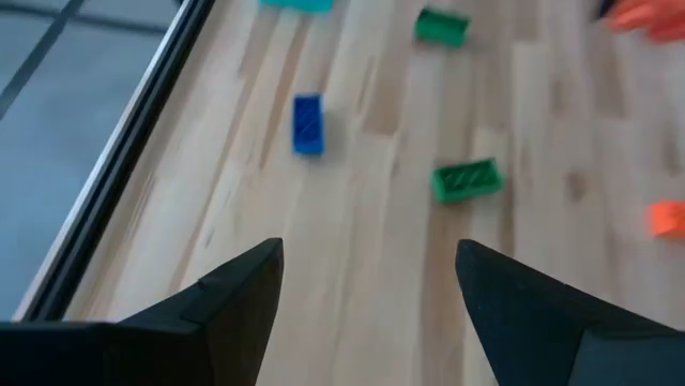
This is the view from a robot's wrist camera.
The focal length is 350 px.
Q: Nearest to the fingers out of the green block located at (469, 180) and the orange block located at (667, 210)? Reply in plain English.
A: The answer is the green block.
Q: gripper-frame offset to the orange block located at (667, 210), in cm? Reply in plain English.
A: The TCP reaches the orange block located at (667, 210) after a tool-frame translation of 30.6 centimetres to the right, 7.3 centimetres down and 21.7 centimetres forward.
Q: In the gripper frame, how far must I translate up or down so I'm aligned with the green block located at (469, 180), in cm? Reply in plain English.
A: In the gripper's frame, the vertical correction needed to align with the green block located at (469, 180) is 4.9 centimetres down.
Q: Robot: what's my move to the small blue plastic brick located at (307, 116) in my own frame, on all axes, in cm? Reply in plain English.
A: Should be 5.2 centimetres to the left, 0.8 centimetres up and 28.8 centimetres forward.
